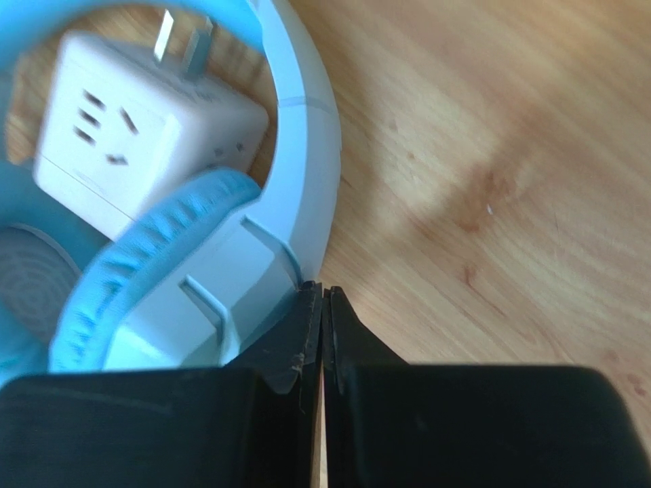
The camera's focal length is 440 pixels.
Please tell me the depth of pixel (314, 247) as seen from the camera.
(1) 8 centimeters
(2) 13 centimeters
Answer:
(2) 13 centimeters
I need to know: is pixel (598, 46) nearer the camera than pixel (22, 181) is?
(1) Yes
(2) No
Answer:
(1) Yes
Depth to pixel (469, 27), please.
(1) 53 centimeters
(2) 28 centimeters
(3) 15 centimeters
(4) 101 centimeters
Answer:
(3) 15 centimeters
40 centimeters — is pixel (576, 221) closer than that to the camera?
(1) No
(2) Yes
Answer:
(2) Yes
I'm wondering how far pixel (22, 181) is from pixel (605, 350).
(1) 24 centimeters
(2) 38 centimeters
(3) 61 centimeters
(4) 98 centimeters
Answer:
(1) 24 centimeters
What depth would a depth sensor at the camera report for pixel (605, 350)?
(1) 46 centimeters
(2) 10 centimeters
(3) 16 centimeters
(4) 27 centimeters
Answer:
(3) 16 centimeters
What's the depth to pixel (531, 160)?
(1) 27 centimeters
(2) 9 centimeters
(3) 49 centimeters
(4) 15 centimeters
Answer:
(4) 15 centimeters
